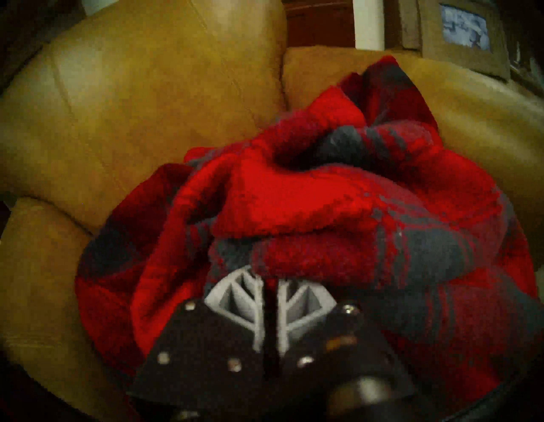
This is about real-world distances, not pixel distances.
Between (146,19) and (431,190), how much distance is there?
19.58 inches

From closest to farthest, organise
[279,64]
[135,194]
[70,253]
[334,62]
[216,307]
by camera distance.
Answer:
[216,307], [135,194], [70,253], [334,62], [279,64]

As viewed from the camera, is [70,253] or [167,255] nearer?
[167,255]

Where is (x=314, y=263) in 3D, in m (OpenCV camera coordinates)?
(0.019, 0.023, 0.089)

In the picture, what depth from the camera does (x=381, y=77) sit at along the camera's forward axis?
0.266 meters

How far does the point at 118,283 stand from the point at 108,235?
0.061 metres

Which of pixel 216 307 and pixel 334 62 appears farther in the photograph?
pixel 334 62

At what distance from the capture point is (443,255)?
3.45 inches

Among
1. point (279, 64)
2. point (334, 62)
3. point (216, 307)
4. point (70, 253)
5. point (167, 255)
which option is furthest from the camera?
point (279, 64)

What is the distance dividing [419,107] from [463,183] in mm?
179

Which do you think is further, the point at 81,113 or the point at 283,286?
the point at 81,113

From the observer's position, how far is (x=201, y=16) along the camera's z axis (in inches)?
12.96

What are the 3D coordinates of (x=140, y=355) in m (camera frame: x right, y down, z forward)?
(-0.106, 0.118, 0.143)

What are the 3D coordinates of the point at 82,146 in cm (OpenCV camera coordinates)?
(-31.2, -10.6, 29.1)

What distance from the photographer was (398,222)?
8.9 cm

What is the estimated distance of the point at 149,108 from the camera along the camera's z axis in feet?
1.065

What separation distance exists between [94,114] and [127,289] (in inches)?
12.06

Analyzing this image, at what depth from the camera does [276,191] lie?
9.5 cm

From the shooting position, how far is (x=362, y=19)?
1.822m

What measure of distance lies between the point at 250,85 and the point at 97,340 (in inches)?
18.14

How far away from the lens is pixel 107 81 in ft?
0.938

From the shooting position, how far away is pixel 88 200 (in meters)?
0.320

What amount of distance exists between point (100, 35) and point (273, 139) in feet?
1.437
